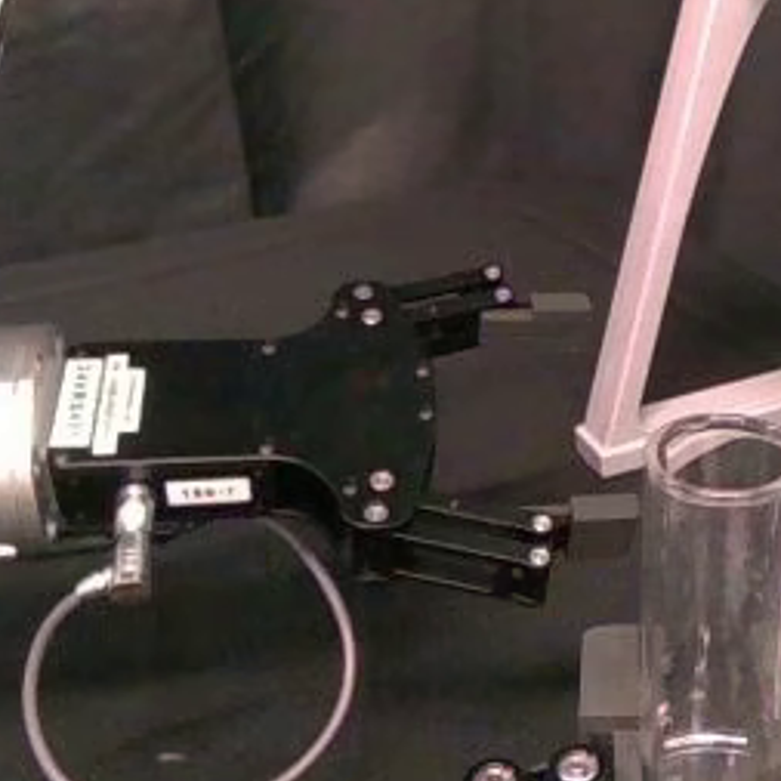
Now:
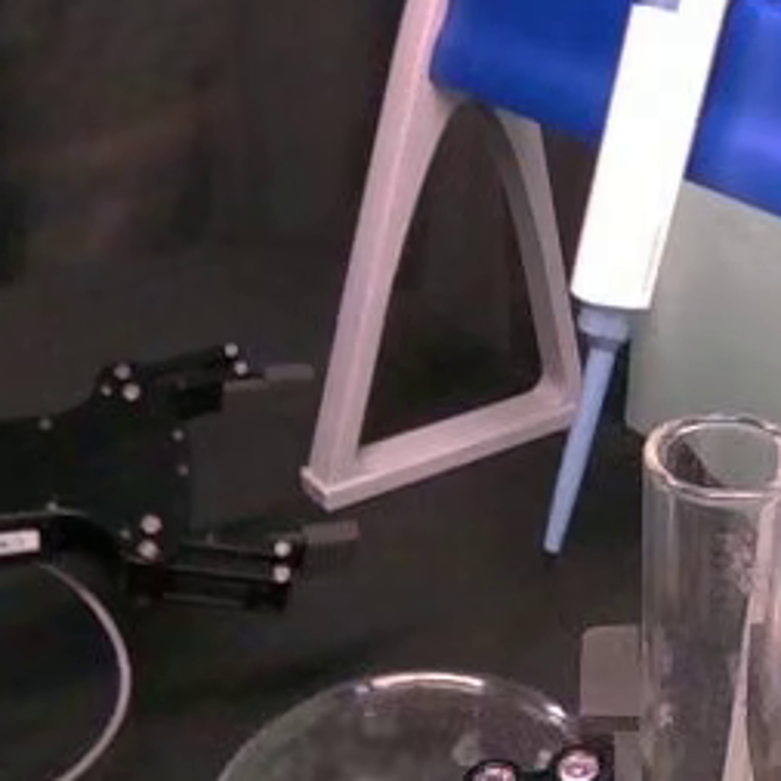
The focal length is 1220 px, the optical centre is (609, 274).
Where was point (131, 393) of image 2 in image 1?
[370, 318]
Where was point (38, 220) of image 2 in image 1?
[315, 147]
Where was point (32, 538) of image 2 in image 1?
[242, 487]
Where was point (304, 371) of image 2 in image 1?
[578, 303]
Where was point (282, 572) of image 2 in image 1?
[540, 553]
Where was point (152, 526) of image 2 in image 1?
[383, 482]
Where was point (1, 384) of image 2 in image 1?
[266, 315]
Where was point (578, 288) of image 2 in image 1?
out of view
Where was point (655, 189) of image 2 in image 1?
out of view
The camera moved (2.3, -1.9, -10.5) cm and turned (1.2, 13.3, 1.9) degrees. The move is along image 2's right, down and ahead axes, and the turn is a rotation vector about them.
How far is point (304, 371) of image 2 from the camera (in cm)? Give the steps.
Same point in image 1: (578, 303)
Lens distortion: small
With the camera's turn undone = (578, 303) rotated by (-1.2, -13.3, -1.9) degrees = (289, 336)
Disparity in y = 336 - 371 = -35 px
Pixels from centre = 336 - 274 = 62 px
Depth = (focal length × move down - pixels from centre × move ahead) / disparity = (1220 × (-1.9) - 62 × (-10.5)) / (-35) = (-2318 - (-651)) / (-35) = -1667 / (-35) = 47.6 cm
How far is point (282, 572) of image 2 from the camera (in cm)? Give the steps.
Same point in image 1: (540, 553)
Lens distortion: small
With the camera's turn undone = (540, 553) rotated by (-1.2, -13.3, -1.9) degrees = (256, 599)
Disparity in y = 599 - 572 = 27 px
Pixels from centre = 599 - 274 = 325 px
Depth = (focal length × move down - pixels from centre × move ahead) / disparity = (1220 × (-1.9) - 325 × (-10.5)) / 27 = (-2318 - (-3412.5)) / 27 = 1094.5 / 27 = 40.5 cm
